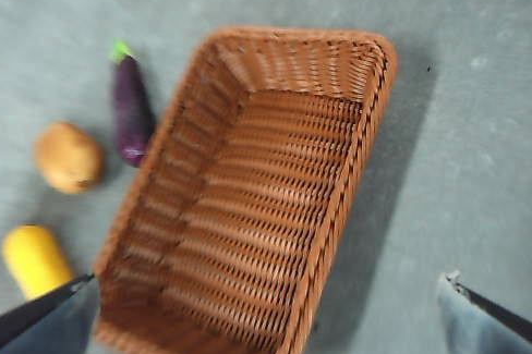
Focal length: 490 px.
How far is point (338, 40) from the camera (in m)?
0.379
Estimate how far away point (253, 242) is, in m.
0.411
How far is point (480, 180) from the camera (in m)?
0.375
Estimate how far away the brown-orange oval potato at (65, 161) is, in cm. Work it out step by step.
Real span ≈ 6.3 cm
Endpoints: (47, 182), (89, 135)
Span in the image = √((89 - 47)² + (182 - 135)²) = 63 px
Distance = focal length × real span / span in the image = 490 × 6.3 / 63 = 49.0 cm
